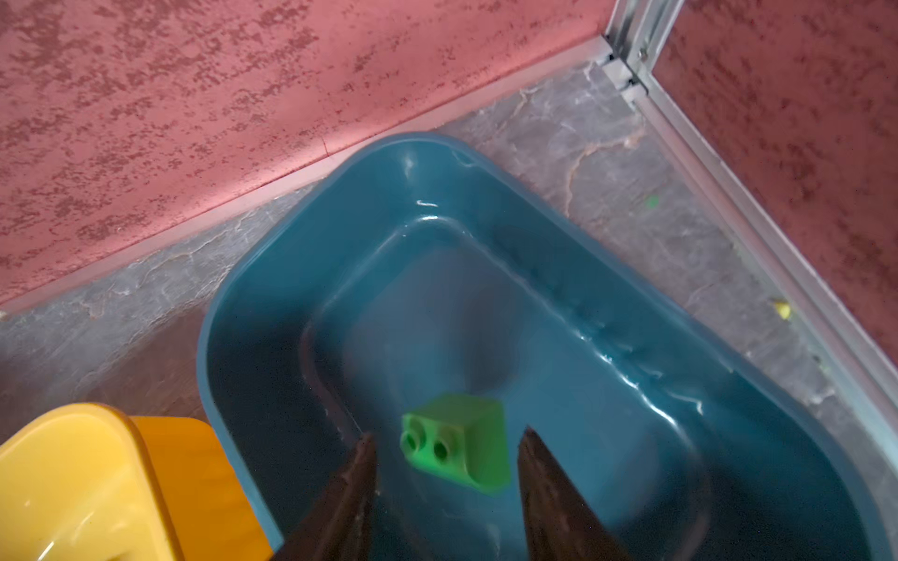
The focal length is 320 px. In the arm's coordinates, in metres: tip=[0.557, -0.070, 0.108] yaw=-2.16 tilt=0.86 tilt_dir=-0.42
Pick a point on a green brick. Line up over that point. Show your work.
Green brick: pixel (453, 445)
Spot straight below the gripper: (452, 443)
Error right in the picture ≈ 0.000 m
Error up in the picture ≈ 0.000 m
Picture right, in the arm's axes = (cos(yaw), sin(yaw)) = (cos(-2.16), sin(-2.16)) = (-0.556, -0.831)
Picture up, in the arm's axes = (-sin(yaw), cos(yaw)) = (0.831, -0.556)
Move = error right × picture right + error up × picture up = 0.000 × (-0.556, -0.831) + 0.000 × (0.831, -0.556) = (0.000, 0.000) m
Goal = tip + move = (0.557, -0.070) + (0.000, 0.000) = (0.557, -0.070) m
Distance to move = √(0.000² + 0.000²) = 0.000 m
Lined up before the move (within 0.02 m)? 0.000 < 0.02, so yes
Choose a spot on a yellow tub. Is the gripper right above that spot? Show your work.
Yellow tub: pixel (117, 485)
Spot straight below the gripper: (452, 443)
Error right in the picture ≈ -0.217 m
Error up in the picture ≈ -0.030 m
Picture right, in the arm's axes = (cos(yaw), sin(yaw)) = (cos(-2.16), sin(-2.16)) = (-0.556, -0.831)
Picture up, in the arm's axes = (-sin(yaw), cos(yaw)) = (0.831, -0.556)
Move = error right × picture right + error up × picture up = -0.217 × (-0.556, -0.831) + (-0.030) × (0.831, -0.556) = (0.096, 0.197) m
Goal = tip + move = (0.557, -0.070) + (0.096, 0.197) = (0.653, 0.127) m
Distance to move = √(0.096² + 0.197²) = 0.219 m
Lined up (within 0.02 m)? 0.219 ≥ 0.02, so no
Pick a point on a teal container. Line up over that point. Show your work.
Teal container: pixel (422, 285)
Spot straight below the gripper: (452, 443)
Error right in the picture ≈ -0.028 m
Error up in the picture ≈ 0.079 m
Picture right, in the arm's axes = (cos(yaw), sin(yaw)) = (cos(-2.16), sin(-2.16)) = (-0.556, -0.831)
Picture up, in the arm's axes = (-sin(yaw), cos(yaw)) = (0.831, -0.556)
Move = error right × picture right + error up × picture up = -0.028 × (-0.556, -0.831) + 0.079 × (0.831, -0.556) = (0.081, -0.021) m
Goal = tip + move = (0.557, -0.070) + (0.081, -0.021) = (0.638, -0.091) m
Distance to move = √(0.081² + (-0.021)²) = 0.084 m
Lined up before the move (within 0.02 m)? 0.084 ≥ 0.02, so no
